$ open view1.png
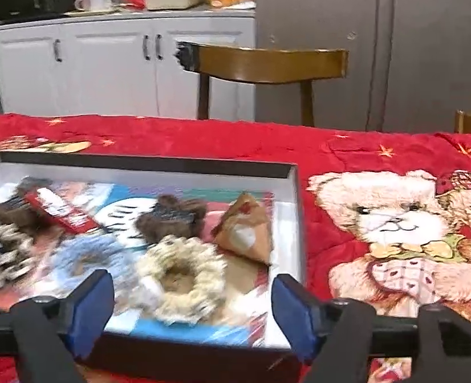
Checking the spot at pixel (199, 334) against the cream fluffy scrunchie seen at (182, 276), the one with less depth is the spot at pixel (199, 334).
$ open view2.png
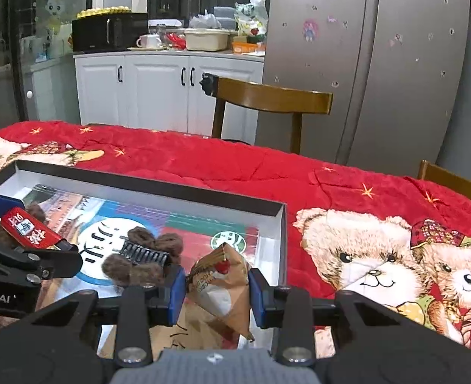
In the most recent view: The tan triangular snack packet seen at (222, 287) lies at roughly 133 mm from the camera.
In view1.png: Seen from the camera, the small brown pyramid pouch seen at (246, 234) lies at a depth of 308 mm.
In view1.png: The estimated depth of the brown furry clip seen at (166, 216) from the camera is 322 mm.
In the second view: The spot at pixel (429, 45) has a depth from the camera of 884 mm.
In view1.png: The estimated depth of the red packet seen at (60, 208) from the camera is 331 mm.
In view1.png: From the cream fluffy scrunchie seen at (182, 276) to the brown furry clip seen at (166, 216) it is 51 mm.
